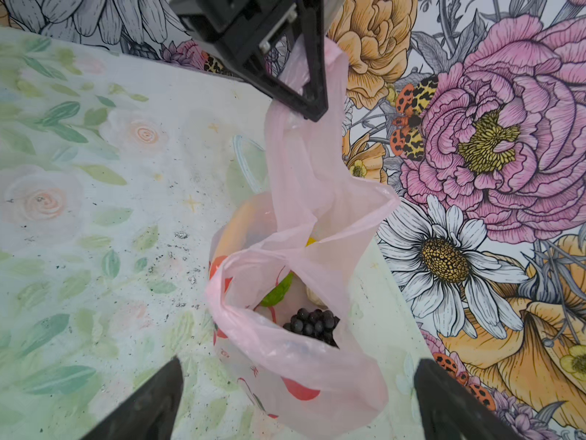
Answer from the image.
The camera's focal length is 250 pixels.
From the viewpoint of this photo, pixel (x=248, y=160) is 530 mm away.
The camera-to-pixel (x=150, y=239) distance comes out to 359 mm.
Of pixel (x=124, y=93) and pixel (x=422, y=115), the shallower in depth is pixel (x=124, y=93).
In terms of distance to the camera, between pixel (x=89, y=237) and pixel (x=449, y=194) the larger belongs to pixel (x=449, y=194).
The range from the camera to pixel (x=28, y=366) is 248 mm.
